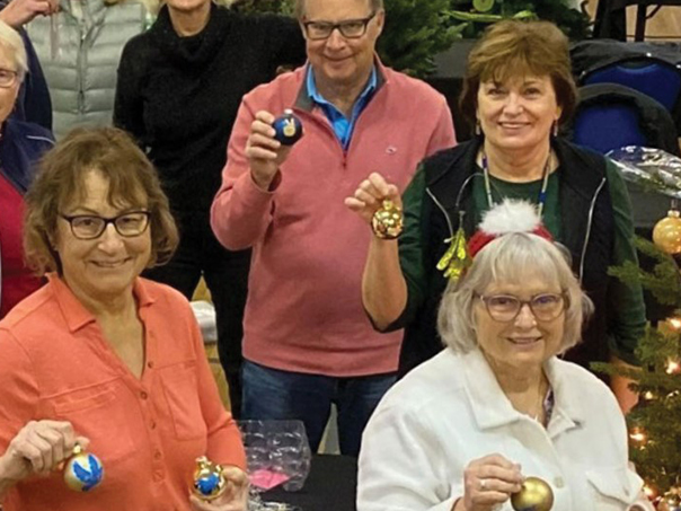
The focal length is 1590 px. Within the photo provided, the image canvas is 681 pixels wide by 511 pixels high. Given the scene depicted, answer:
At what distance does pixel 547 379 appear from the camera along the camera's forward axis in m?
2.50

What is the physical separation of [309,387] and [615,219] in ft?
2.53

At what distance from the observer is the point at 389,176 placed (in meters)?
3.29

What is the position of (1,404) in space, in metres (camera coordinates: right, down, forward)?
(-0.51, 0.22, 2.40)

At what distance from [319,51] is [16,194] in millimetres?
692

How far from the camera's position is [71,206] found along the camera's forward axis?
2427 millimetres

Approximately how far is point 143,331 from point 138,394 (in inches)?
4.5

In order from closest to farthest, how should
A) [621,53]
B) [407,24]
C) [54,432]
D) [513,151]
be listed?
[54,432], [513,151], [407,24], [621,53]

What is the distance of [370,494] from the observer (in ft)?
8.01

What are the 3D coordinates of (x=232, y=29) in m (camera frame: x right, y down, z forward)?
(-0.26, -0.54, 3.82)

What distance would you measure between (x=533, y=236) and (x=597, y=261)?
0.59 meters

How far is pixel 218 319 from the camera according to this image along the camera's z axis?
4056 mm

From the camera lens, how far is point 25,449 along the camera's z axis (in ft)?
7.41

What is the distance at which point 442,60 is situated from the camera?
22.4 feet

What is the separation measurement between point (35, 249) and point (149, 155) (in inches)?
55.3

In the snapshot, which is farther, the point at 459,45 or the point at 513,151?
the point at 459,45

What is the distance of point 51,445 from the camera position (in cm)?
227

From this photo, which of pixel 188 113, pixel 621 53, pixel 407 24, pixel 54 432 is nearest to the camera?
pixel 54 432

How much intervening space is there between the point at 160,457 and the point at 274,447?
0.82 m

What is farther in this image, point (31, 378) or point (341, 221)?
point (341, 221)

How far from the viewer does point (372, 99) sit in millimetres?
3329

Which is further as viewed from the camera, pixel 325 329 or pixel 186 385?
pixel 325 329

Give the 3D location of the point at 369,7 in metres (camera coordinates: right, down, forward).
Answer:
(0.06, -0.51, 3.27)
